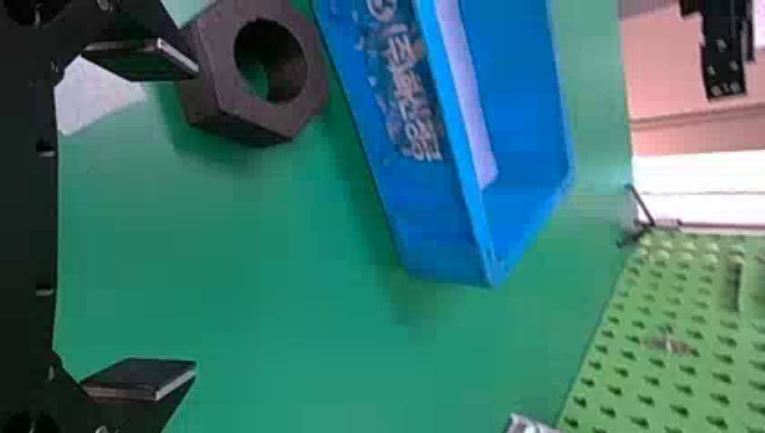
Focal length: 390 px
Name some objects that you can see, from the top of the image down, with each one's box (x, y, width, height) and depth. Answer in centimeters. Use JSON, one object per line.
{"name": "blue plastic bin", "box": [314, 0, 258, 287], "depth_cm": 28.8}
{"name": "black hexagonal nut", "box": [175, 0, 153, 146], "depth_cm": 25.5}
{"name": "green perforated board", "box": [559, 233, 206, 200], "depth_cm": 78.4}

